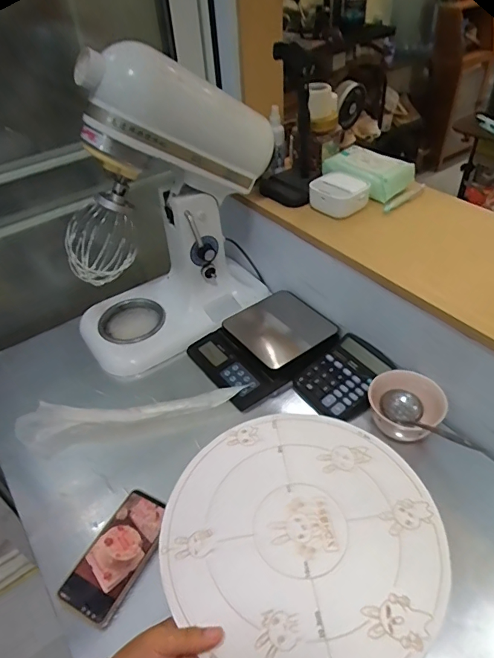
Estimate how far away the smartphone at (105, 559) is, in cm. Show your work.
Edges: (160, 501), (80, 614)
Actual size parallel to the image plane ~ 18.3 cm
Apparent size = sqrt((160 - 80)**2 + (614 - 501)**2) = 138 px
Focal length ~ 450 px
Depth = focal length * actual size / apparent size = 450 * 18.3 / 138 = 59.7 cm
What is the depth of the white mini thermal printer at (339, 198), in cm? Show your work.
Edges: (309, 195), (369, 195)
Actual size parallel to the image plane ~ 11.4 cm
Apparent size = 369 - 309 = 60 px
Depth = focal length * actual size / apparent size = 450 * 11.4 / 60 = 85.5 cm
